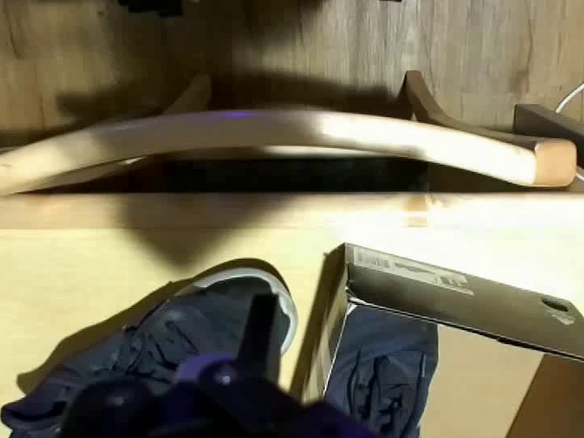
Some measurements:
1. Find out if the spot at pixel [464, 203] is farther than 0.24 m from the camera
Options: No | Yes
Yes
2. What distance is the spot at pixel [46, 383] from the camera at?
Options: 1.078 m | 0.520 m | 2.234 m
0.520 m
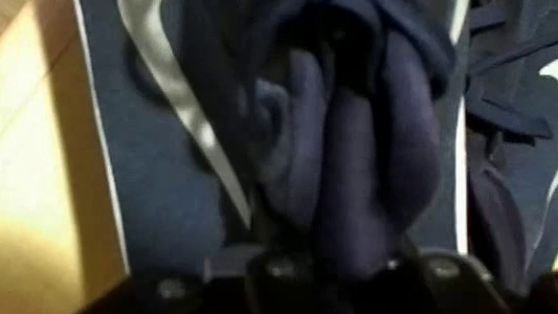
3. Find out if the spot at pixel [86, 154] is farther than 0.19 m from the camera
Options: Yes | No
Yes
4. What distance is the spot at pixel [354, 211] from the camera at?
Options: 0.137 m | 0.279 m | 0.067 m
0.137 m
